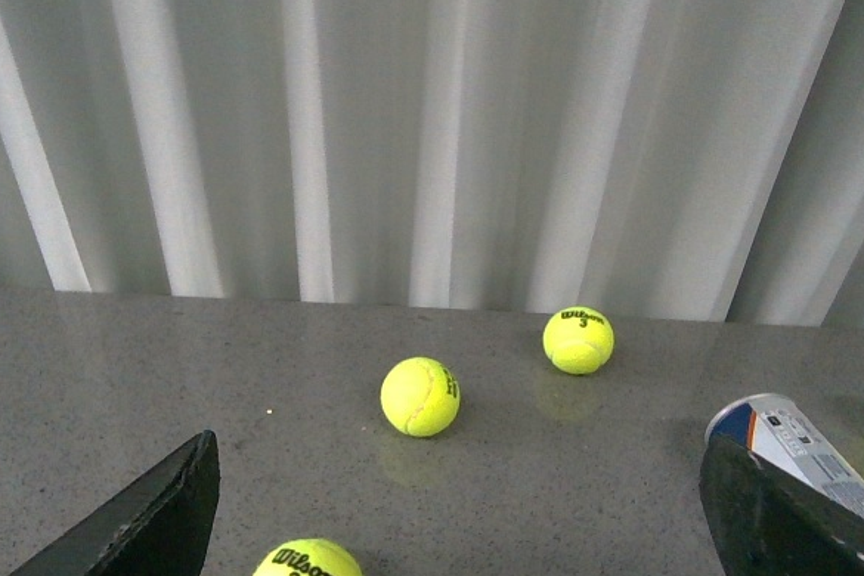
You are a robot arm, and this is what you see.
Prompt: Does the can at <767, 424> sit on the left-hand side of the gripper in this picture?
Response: No

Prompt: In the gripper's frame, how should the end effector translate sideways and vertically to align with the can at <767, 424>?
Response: 25 centimetres to the right; 19 centimetres down

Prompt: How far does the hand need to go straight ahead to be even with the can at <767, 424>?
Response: 25 centimetres

